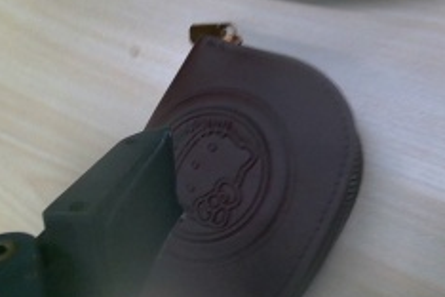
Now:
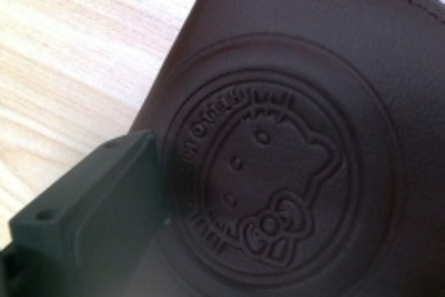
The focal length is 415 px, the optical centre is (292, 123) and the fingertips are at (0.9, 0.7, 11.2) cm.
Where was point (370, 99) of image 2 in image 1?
[274, 121]
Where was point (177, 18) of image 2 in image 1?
[168, 87]
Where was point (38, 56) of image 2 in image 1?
[71, 113]
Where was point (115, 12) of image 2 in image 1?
[127, 84]
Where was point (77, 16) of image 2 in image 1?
[102, 86]
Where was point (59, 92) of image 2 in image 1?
[82, 137]
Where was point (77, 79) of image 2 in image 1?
[96, 128]
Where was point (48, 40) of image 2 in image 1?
[80, 103]
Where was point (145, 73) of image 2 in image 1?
[142, 122]
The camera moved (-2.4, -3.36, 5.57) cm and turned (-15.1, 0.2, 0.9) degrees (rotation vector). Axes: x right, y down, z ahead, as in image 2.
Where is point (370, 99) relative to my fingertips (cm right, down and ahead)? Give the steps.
Match in image 1: (274, 121)
Lens distortion: small
Corrected for the turn = (274, 121) rotated by (15.1, -0.2, -0.9) degrees = (271, 9)
Parallax in x = 271 - 370 = -99 px
Pixels from centre = 271 - 292 = -21 px
Depth = (focal length * move right - pixels from centre * move ahead) / parallax = (415 * (-2.4) - (-21) * 5.57) / (-99) = (-996 - (-116.97)) / (-99) = -879.03 / (-99) = 8.9 cm
Right of the camera = (x - centre x) * depth / focal length = (370 - 292) * 8.9 / 415 = 1.7 cm
Down from the camera = (y - centre y) * depth / focal length = (99 - 123) * 8.9 / 415 = -0.5 cm
From the fingertips = (right, down, depth) - fingertips = (1.7, -0.5, 8.9) - (0.9, 0.7, 11.2) = (0.8, -1.2, -2.3) cm
Between the fingers? no
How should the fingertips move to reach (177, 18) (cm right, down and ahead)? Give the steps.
Match in image 1: (168, 87)
Lens distortion: small
Corrected for the turn = (168, 87) rotated by (15.1, -0.2, -0.9) degrees = (157, -26)
Parallax in y = -26 - 18 = -44 px
Pixels from centre = -26 - 123 = -149 px
Depth = (focal length * move down - pixels from centre * move ahead) / parallax = (415 * (-3.36) - (-149) * 5.57) / (-44) = (-1394.4 - (-829.93)) / (-44) = -564.47 / (-44) = 12.8 cm
Right of the camera = (x - centre x) * depth / focal length = (177 - 292) * 12.8 / 415 = -3.5 cm
Down from the camera = (y - centre y) * depth / focal length = (18 - 123) * 12.8 / 415 = -3.2 cm
From the fingertips = (right, down, depth) - fingertips = (-3.5, -3.2, 12.8) - (0.9, 0.7, 11.2) = (-4.4, -3.9, 1.6) cm
Between the fingers? no
